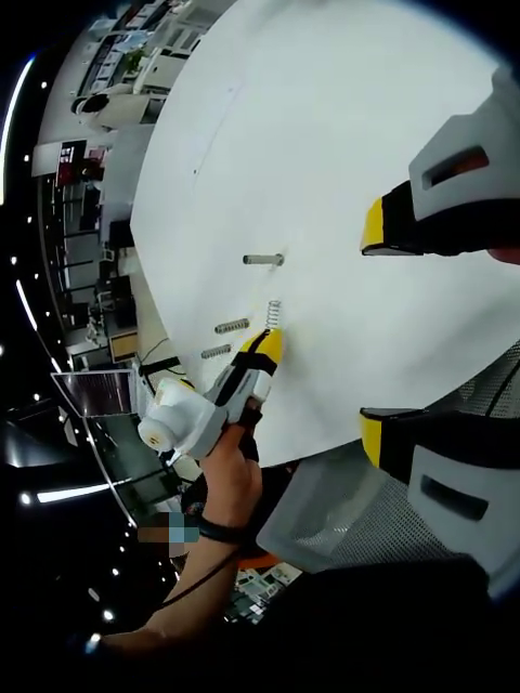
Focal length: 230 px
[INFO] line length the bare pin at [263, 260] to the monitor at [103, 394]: 0.611 m
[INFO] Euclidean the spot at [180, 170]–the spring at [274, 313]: 0.476 m
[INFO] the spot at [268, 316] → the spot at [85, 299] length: 5.798 m
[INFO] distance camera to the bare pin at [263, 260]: 0.271 m
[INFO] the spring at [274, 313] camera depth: 0.323 m
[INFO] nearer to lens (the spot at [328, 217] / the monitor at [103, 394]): the spot at [328, 217]
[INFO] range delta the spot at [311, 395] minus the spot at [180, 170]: -0.140 m
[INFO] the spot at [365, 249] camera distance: 0.097 m
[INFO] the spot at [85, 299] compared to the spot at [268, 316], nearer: the spot at [268, 316]
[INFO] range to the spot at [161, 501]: 4.239 m
